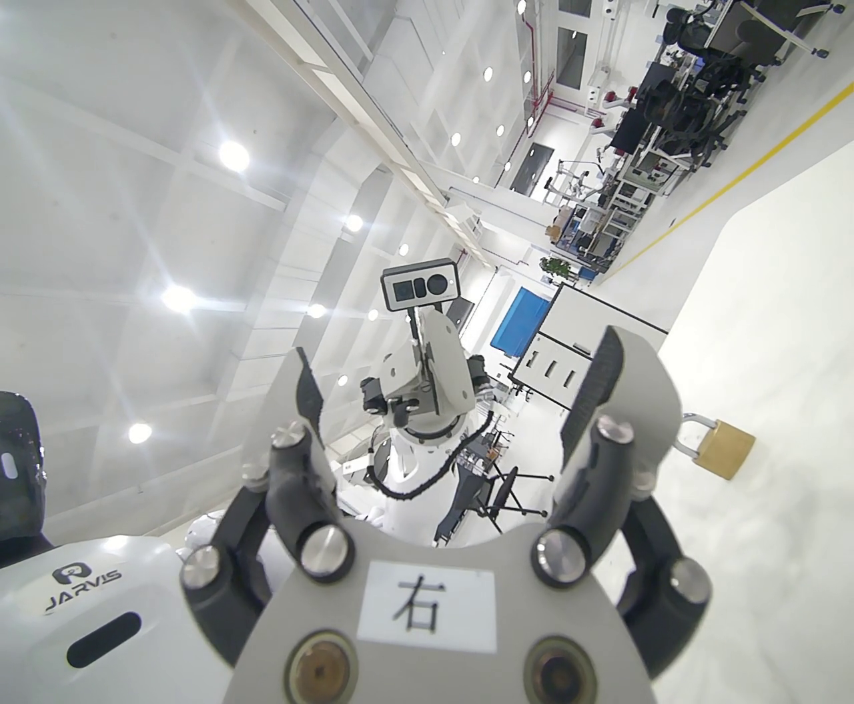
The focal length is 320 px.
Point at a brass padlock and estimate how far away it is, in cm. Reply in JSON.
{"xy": [724, 447], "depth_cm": 25.7}
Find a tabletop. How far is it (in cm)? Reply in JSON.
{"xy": [766, 299], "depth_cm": 31.9}
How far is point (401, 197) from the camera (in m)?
4.614
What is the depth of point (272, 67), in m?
2.573
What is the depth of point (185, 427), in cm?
351.5
